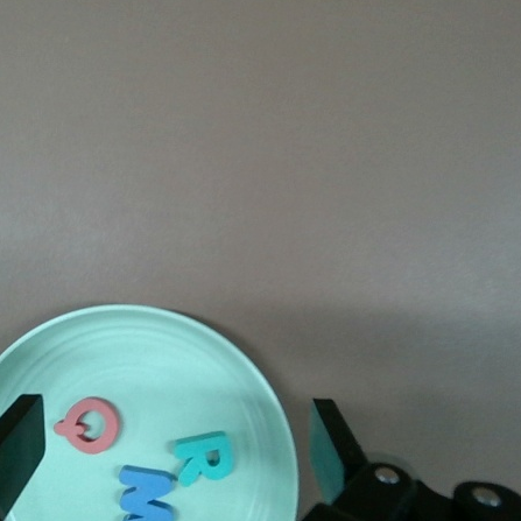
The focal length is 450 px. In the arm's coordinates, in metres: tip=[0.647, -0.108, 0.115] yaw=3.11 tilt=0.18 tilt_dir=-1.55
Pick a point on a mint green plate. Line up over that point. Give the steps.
Mint green plate: at (177, 381)
Going straight down, the gripper lands at: (192, 368)
Error right in the image ≈ -0.010 m
Error up in the image ≈ -0.008 m
Image right, in the arm's axes = (cos(yaw), sin(yaw)) = (cos(3.11), sin(3.11)) = (-1.000, 0.032)
Image up, in the arm's axes = (-sin(yaw), cos(yaw)) = (-0.032, -1.000)
Move = error right · image right + error up · image up = -0.010 · (-1.000, 0.032) + (-0.008) · (-0.032, -1.000) = (0.010, 0.008) m
Target = tip + move = (0.647, -0.108) + (0.010, 0.008) = (0.657, -0.100) m
Length of the move = √(0.010² + 0.008²) = 0.013 m
Lined up before moving (within 0.02 m)? 0.013 < 0.02, so yes
